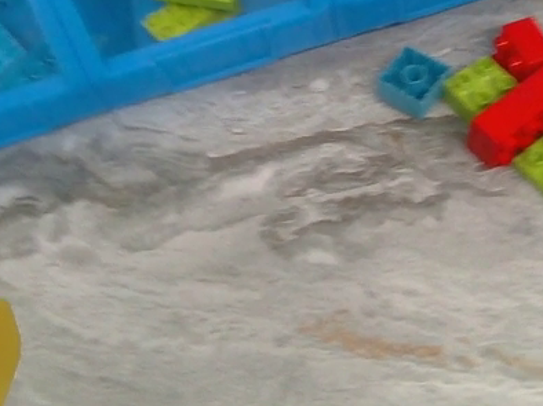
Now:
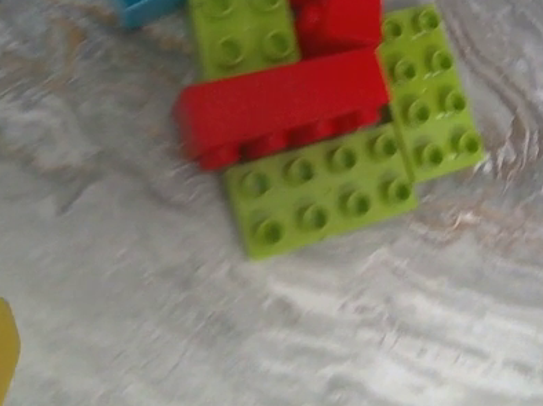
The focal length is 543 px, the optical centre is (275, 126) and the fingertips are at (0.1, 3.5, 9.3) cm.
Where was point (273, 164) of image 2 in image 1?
[539, 144]
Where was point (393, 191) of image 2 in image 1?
out of view
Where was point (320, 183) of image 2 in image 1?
out of view
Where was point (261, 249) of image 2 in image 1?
out of view
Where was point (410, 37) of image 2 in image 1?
out of view
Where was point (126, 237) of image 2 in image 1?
[480, 219]
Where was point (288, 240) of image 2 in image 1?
out of view
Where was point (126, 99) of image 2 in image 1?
[439, 153]
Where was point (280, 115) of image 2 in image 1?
[528, 110]
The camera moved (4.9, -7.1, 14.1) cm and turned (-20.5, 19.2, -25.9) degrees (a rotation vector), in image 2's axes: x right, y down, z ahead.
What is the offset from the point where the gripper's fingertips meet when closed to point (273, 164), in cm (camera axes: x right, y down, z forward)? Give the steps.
Match in image 1: (539, 144)
Lens distortion: small
Without the rotation = (539, 144) rotated by (20.5, -19.2, 25.9) degrees = (357, 25)
Disparity in y = 25 - 164 = -139 px
Pixels from centre = 25 - 126 = -101 px
Depth = (focal length * move down - pixels from centre * move ahead) / disparity = (543 * (-7.1) - (-101) * 14.1) / (-139) = (-3855.3 - (-1424.1)) / (-139) = -2431.2 / (-139) = 17.5 cm
Right of the camera = (x - centre x) * depth / focal length = (273 - 275) * 17.5 / 543 = -0.1 cm
Down from the camera = (y - centre y) * depth / focal length = (164 - 126) * 17.5 / 543 = 1.2 cm
From the fingertips = (right, down, depth) - fingertips = (-0.1, 1.2, 17.5) - (0.1, 3.5, 9.3) = (-0.2, -2.3, 8.2) cm
If I closed now, would that point be between the fingertips? no
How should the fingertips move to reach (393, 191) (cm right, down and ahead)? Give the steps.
Match in image 1: out of view, so can't triangulate
Depth ≈ 18.6 cm
Right of the camera = (x - centre x) * depth / focal length = (393 - 275) * 18.6 / 543 = 4.0 cm
Down from the camera = (y - centre y) * depth / focal length = (191 - 126) * 18.6 / 543 = 2.2 cm
From the fingertips = (right, down, depth) - fingertips = (4.0, 2.2, 18.6) - (0.1, 3.5, 9.3) = (3.9, -1.3, 9.3) cm
If I closed now, would that point be between the fingertips? no
